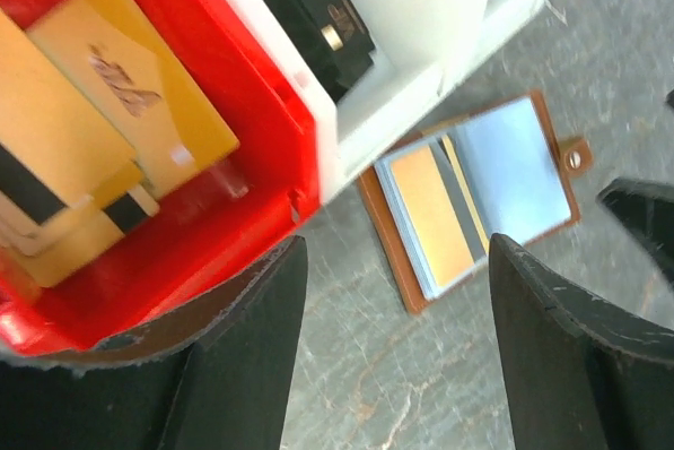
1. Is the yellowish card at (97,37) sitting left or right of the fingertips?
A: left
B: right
A
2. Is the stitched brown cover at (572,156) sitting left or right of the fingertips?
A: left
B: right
B
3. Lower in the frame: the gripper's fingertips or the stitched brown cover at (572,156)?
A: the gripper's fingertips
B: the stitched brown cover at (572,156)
A
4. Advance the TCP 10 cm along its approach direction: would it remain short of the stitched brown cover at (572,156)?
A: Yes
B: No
A
